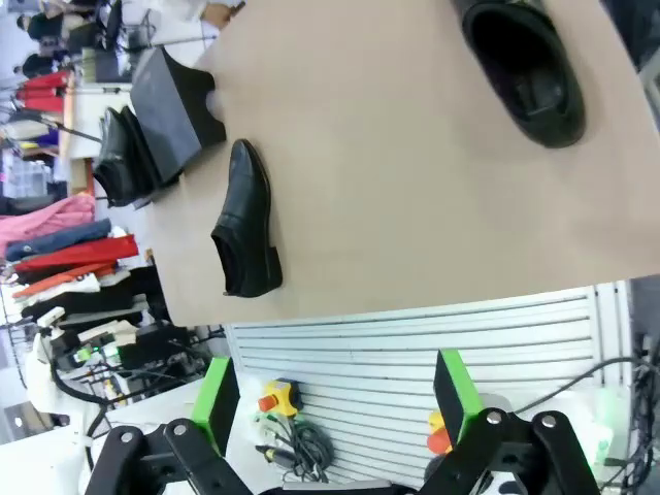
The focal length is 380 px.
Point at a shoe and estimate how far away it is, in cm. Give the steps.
Location: (249, 258)
Edge pixels: (218, 222), (268, 215)
Size in pixels = √((268 - 218)² + (222 - 215)²) = 50 px
Actual size ≈ 8.5 cm
Depth = focal length × actual size / size in pixels = 380 × 8.5 / 50 = 64.6 cm
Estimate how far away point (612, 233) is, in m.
0.290
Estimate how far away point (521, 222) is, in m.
0.358
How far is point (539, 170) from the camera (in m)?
0.332
